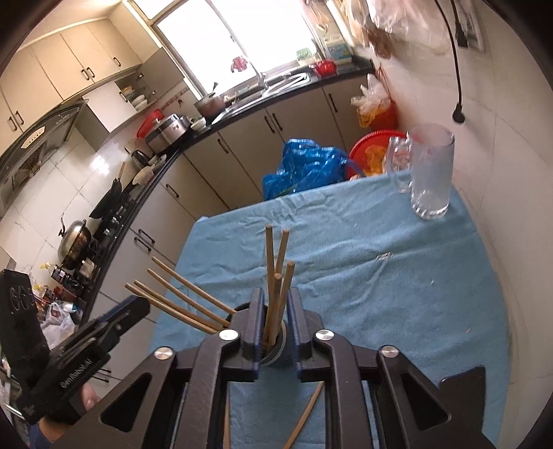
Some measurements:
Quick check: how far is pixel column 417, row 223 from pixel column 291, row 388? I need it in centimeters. Around 34.2cm.
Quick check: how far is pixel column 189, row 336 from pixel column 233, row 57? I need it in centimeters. Around 197.1cm.
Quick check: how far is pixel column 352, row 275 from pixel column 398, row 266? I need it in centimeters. Around 7.9cm.
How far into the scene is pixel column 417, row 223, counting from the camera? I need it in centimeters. Around 31.4cm.
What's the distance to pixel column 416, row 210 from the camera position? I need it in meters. Around 0.327m.
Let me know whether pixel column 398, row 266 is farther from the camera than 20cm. Yes.
